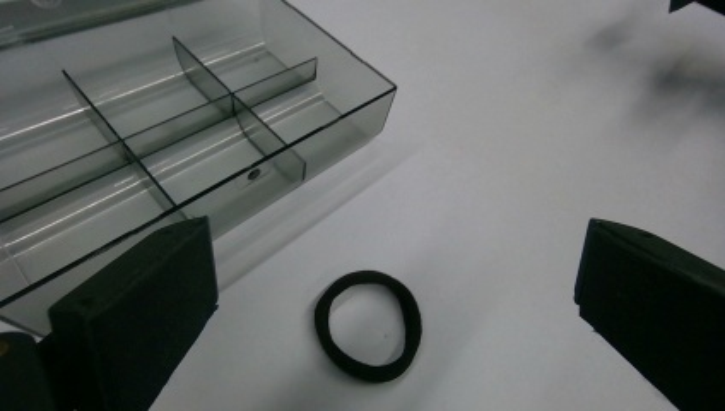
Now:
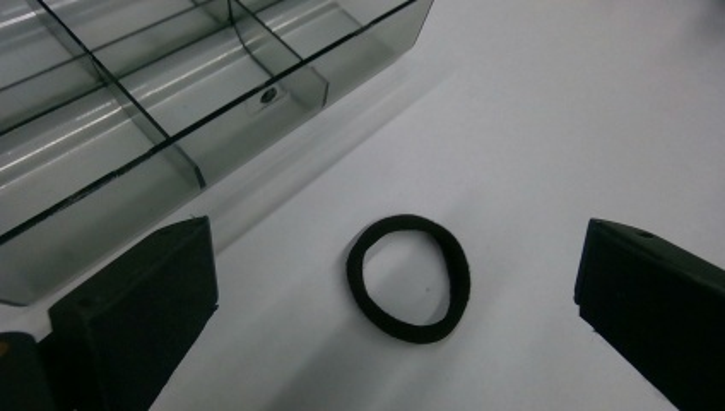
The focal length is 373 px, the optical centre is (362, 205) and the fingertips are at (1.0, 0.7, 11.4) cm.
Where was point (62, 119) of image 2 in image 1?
[93, 189]
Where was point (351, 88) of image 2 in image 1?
[328, 165]
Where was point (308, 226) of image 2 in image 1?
[284, 279]
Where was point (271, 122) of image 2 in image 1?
[258, 193]
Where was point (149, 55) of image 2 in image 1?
[166, 140]
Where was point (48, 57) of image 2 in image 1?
[90, 142]
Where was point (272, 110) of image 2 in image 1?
[258, 185]
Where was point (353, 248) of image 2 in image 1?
[321, 298]
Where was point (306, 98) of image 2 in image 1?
[291, 173]
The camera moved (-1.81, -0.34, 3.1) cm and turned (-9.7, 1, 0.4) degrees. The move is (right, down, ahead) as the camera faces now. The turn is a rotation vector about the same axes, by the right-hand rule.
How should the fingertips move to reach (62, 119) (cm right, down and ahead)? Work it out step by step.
Match in image 1: (93, 189)
Lens distortion: small
With the camera's turn undone = (93, 189) rotated by (9.7, -1, -0.4) degrees = (77, 126)
Shift in x = 77 - 62 = 15 px
Pixels from centre = 77 - 362 = -285 px
Depth = (focal length * move right - pixels from centre * move ahead) / shift = (373 * (-1.81) - (-285) * 3.1) / 15 = (-675.13 - (-883.5)) / 15 = 208.37 / 15 = 13.9 cm
Right of the camera ≈ -11.3 cm
Down from the camera ≈ -3.3 cm
Offset = (right, down, depth) - fingertips = (-11.3, -3.3, 13.9) - (1.0, 0.7, 11.4) = (-12.3, -4.0, 2.5) cm
Is that point where the fingertips would close? no
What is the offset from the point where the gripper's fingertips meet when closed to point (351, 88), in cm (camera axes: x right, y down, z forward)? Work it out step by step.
Match in image 1: (328, 165)
Lens distortion: small
With the camera's turn undone = (328, 165) rotated by (9.7, -1, -0.4) degrees = (320, 99)
Shift in x = 320 - 351 = -31 px
Pixels from centre = 320 - 362 = -42 px
Depth = (focal length * move right - pixels from centre * move ahead) / shift = (373 * (-1.81) - (-42) * 3.1) / (-31) = (-675.13 - (-130.2)) / (-31) = -544.93 / (-31) = 17.6 cm
Right of the camera = (x - centre x) * depth / focal length = (351 - 362) * 17.6 / 373 = -0.5 cm
Down from the camera = (y - centre y) * depth / focal length = (88 - 205) * 17.6 / 373 = -5.5 cm
Offset = (right, down, depth) - fingertips = (-0.5, -5.5, 17.6) - (1.0, 0.7, 11.4) = (-1.5, -6.2, 6.2) cm
Is that point where the fingertips would close? no
